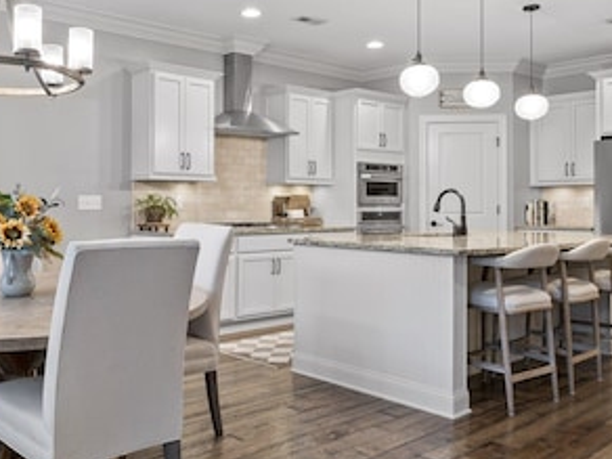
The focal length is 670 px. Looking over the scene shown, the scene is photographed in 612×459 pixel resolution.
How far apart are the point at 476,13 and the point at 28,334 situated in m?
4.60

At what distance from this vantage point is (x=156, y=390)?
208cm

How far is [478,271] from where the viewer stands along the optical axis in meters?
4.24

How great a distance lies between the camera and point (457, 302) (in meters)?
3.58

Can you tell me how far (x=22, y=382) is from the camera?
2.20 metres

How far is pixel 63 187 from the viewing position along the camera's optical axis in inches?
198

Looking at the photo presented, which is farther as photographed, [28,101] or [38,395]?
[28,101]

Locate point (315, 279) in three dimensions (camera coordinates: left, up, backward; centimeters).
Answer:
(-4, -31, -427)

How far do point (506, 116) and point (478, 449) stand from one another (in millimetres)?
4914

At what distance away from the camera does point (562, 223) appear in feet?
24.4

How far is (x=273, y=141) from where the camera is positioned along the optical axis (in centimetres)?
666

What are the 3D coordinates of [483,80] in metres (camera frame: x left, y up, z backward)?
(-1.19, 1.03, -4.69)

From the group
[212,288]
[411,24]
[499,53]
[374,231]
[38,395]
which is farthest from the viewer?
[499,53]

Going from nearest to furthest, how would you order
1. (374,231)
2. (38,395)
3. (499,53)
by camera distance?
(38,395) → (374,231) → (499,53)

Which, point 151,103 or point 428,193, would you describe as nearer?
point 151,103

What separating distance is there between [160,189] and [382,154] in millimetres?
2582

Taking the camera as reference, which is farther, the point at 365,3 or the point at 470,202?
the point at 470,202

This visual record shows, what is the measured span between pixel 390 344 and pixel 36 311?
2.18m

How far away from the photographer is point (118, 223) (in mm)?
5418

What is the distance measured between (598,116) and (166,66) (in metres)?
4.10

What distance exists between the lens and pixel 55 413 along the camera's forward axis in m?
1.85

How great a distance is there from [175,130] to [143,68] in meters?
0.59

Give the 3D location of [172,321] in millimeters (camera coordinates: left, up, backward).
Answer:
(415, -282, -2054)
